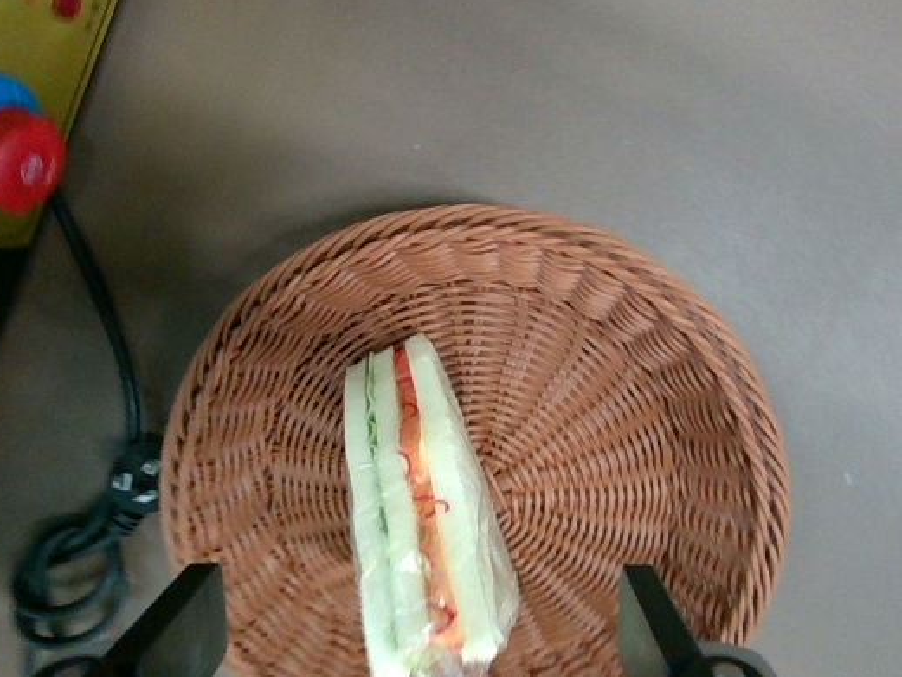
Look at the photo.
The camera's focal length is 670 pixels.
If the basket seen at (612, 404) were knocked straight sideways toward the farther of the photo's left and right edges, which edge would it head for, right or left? left
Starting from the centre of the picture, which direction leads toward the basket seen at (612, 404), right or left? right
